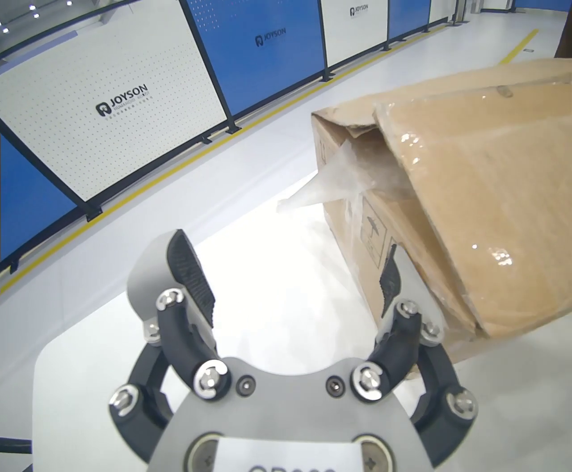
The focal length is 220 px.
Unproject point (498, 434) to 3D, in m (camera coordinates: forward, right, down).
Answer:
(0.151, 0.173, 0.165)

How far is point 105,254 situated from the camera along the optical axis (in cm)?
135.7

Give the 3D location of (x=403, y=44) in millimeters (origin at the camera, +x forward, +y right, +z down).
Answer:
(2993, 1681, -2871)

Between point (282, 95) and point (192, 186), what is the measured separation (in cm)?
151.2

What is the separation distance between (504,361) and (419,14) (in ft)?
16.207

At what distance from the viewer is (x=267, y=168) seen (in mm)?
1601

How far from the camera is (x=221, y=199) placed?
148.4 centimetres

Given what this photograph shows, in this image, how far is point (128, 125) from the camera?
157.6 cm

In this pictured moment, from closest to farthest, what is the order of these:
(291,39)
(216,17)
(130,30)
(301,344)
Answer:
(301,344) < (130,30) < (216,17) < (291,39)

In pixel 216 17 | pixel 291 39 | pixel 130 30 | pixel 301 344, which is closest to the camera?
pixel 301 344

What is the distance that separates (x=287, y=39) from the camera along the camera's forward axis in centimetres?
204.4

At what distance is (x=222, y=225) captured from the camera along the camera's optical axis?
1.321 m

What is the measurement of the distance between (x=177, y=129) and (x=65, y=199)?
1017mm

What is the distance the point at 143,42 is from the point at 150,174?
997mm

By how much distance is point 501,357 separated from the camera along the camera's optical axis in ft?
0.601

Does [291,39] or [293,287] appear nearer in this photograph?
[293,287]

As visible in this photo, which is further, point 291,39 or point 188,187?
point 291,39

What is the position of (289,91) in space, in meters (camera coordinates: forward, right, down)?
(2.360, -0.017, -1.631)

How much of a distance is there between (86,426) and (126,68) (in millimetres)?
2061

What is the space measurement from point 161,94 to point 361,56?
2624 mm

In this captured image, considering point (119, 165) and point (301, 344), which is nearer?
point (301, 344)

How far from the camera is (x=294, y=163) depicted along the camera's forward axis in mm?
1568

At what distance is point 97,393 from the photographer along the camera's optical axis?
0.242 metres
